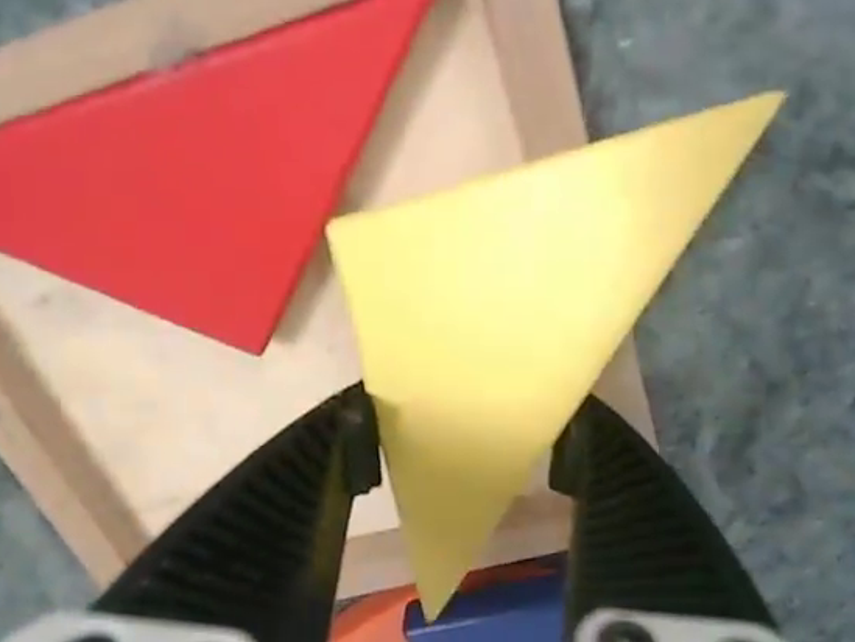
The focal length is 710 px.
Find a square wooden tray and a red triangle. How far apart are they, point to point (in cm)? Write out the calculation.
Square wooden tray: at (117, 412), depth ≈ 14.5 cm
Red triangle: at (176, 190), depth ≈ 12.3 cm
Offset in the image plane ≈ 4.7 cm
Depth offset = 14.5 − 12.3 = 2.2 cm
Total distance = √(offset in the image plane² + depth offset²) = √(4.7² + 2.2²) = 5.2 cm
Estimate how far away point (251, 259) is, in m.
0.129
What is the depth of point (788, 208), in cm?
13.3
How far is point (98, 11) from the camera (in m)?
0.111
